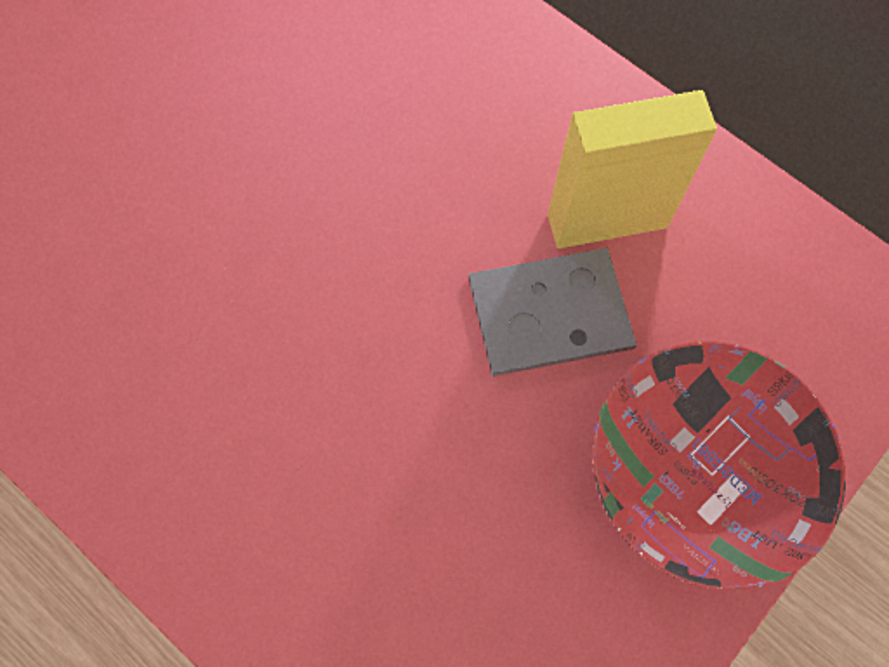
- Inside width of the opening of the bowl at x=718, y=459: 24.4 cm
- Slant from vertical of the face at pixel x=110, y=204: 90°
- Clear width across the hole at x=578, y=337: 1.9 cm
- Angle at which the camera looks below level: 69°
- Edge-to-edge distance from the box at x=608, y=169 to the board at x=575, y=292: 1.5 cm
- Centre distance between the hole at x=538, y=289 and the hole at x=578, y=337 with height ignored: 7.1 cm
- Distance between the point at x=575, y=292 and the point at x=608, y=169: 16.8 cm
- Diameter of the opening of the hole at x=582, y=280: 3.0 cm
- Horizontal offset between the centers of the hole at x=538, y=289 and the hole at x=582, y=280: 5.1 cm
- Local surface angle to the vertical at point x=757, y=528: 55°
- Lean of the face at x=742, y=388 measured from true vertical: 45°
